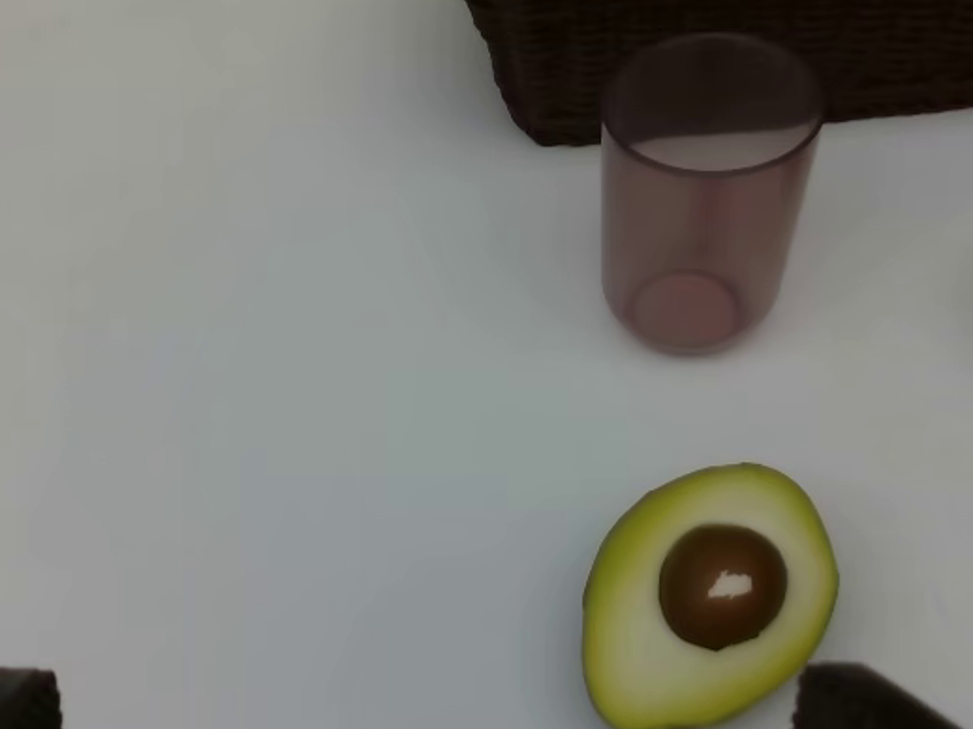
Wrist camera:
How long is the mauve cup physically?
I'd say 101mm.
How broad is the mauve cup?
57mm wide.
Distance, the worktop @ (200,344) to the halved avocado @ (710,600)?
I get 206mm.
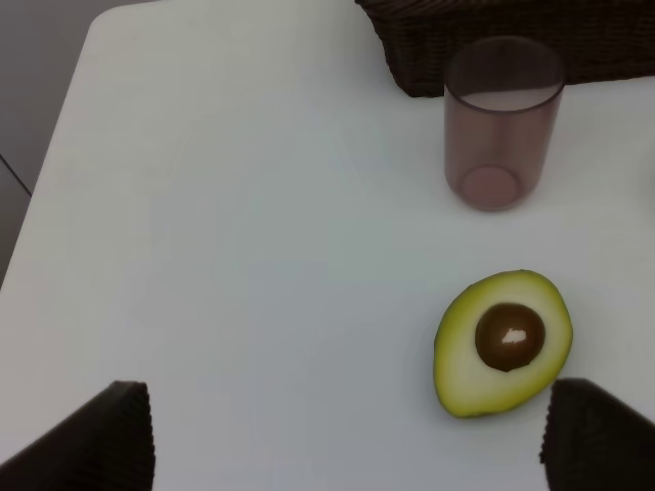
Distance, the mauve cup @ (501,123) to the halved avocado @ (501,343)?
I get 111mm.
